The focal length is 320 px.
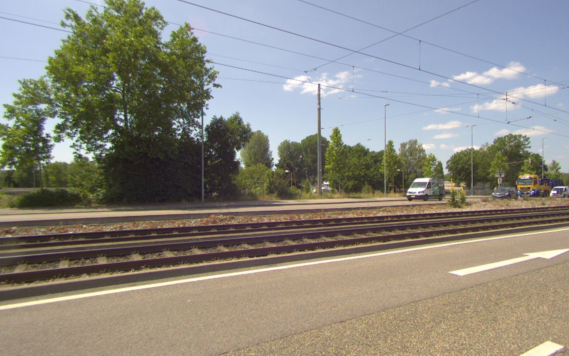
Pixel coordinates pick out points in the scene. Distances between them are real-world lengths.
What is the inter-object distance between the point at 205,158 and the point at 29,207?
555 inches

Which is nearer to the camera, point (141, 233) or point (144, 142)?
point (141, 233)

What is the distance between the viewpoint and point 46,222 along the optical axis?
395 inches

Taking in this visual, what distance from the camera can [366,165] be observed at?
80.5 meters

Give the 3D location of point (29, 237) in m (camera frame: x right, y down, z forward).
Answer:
(-6.88, 1.54, 8.59)

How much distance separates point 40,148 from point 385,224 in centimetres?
2130

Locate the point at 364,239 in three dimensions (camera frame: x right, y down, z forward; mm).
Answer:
(2205, 1618, 8981)

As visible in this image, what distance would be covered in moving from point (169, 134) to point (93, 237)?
18.6 m

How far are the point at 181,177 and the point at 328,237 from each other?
1914 centimetres

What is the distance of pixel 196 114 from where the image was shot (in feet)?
84.9

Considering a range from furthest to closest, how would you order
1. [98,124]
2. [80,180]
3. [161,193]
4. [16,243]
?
[80,180] > [161,193] > [98,124] > [16,243]

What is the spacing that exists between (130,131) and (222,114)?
8.03m

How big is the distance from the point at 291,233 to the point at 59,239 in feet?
19.6

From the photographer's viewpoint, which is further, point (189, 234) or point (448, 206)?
point (448, 206)

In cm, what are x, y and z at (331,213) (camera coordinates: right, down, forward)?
(223, 165, 1547)

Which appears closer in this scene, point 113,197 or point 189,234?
point 189,234

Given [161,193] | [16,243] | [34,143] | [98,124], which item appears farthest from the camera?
[161,193]

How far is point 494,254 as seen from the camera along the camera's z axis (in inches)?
276

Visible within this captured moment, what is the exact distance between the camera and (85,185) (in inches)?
1075

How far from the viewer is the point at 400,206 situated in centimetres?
1965

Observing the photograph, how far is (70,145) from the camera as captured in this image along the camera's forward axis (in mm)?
22158

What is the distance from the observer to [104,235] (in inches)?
370

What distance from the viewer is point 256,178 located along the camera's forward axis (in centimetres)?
3650
